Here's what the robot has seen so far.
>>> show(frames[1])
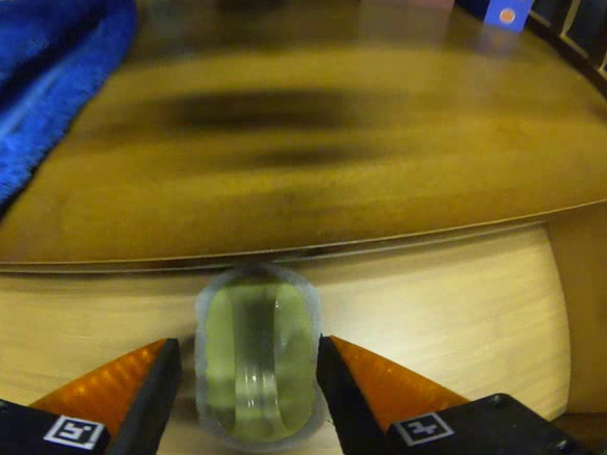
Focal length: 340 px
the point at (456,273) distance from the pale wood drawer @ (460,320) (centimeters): 3.7
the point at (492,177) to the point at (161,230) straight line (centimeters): 12.2
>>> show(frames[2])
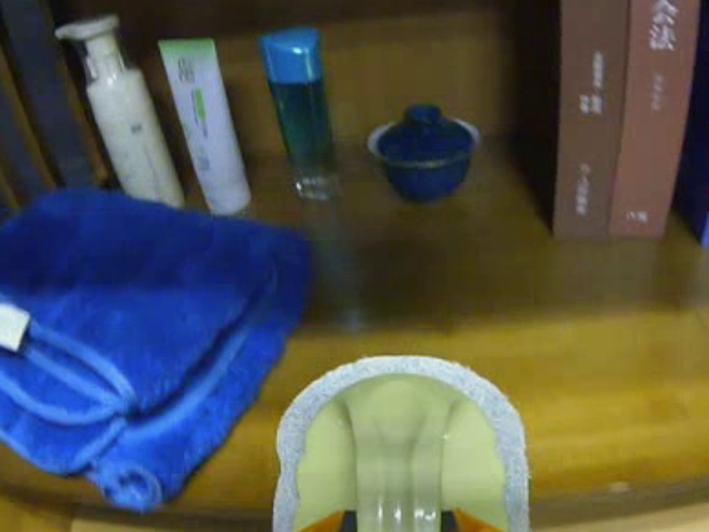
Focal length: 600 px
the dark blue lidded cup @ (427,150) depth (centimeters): 37.1
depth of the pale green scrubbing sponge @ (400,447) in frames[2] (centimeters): 14.2
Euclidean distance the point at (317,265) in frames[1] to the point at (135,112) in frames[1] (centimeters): 14.8
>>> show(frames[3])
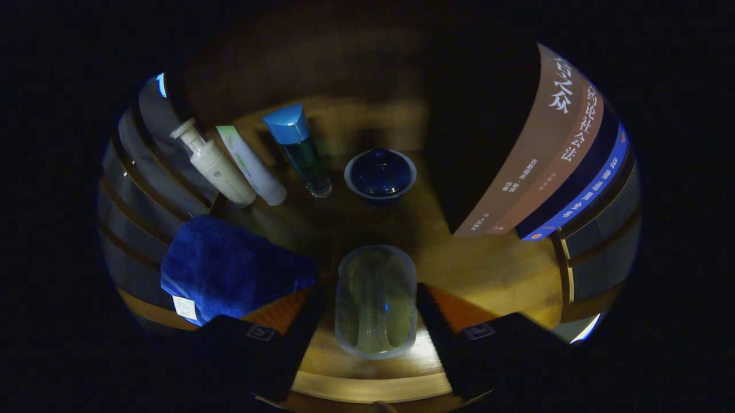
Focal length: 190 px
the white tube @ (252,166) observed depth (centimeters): 17.5
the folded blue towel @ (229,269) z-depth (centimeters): 12.6
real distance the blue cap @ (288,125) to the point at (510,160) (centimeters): 16.4
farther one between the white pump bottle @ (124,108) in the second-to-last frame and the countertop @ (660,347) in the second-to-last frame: white pump bottle
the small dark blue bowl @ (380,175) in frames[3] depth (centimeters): 17.8
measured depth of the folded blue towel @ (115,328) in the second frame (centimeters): 25.2
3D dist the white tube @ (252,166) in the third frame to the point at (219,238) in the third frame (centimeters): 9.9
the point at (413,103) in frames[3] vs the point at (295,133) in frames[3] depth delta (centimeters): 5.1
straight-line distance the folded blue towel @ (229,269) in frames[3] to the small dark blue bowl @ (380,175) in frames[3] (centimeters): 17.7
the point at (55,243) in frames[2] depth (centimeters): 30.7
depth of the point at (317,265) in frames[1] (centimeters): 21.6
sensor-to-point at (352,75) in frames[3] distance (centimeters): 15.5
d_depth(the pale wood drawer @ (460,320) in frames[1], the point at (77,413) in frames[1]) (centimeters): 13.3
